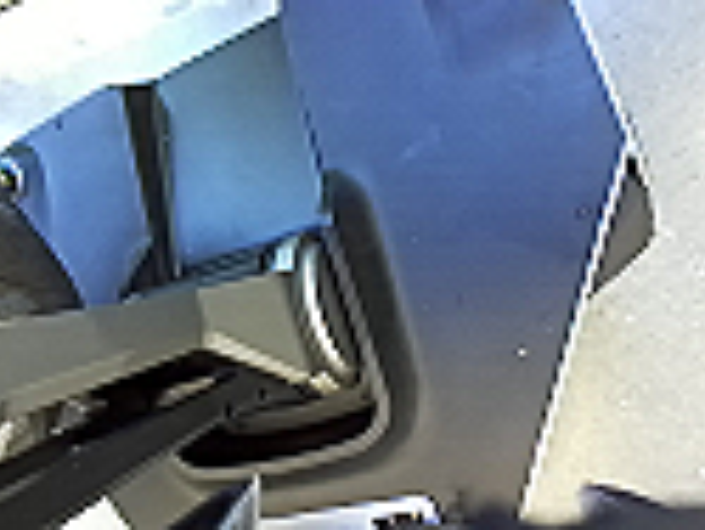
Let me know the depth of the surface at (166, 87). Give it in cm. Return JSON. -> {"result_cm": 54.3}
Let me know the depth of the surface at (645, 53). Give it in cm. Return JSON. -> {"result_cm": 61.3}
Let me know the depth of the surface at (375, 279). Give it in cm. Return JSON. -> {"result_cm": 39.1}
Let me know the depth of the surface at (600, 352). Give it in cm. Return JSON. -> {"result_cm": 64.0}
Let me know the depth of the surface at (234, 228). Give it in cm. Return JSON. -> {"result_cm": 48.2}
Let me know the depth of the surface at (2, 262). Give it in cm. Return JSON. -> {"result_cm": 29.3}
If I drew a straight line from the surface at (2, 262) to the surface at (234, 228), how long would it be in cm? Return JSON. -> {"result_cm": 21.2}
